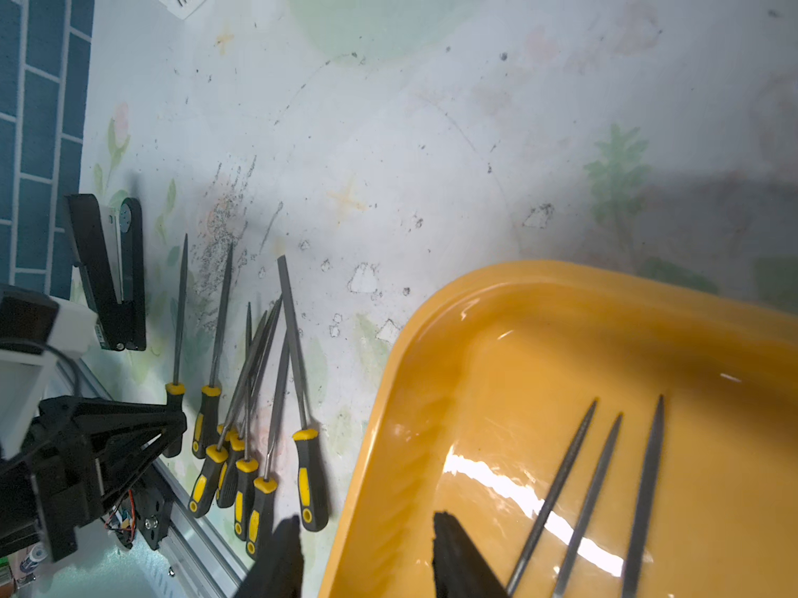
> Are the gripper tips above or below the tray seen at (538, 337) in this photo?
Below.
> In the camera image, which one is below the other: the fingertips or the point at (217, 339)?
The fingertips.
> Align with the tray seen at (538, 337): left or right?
Right.
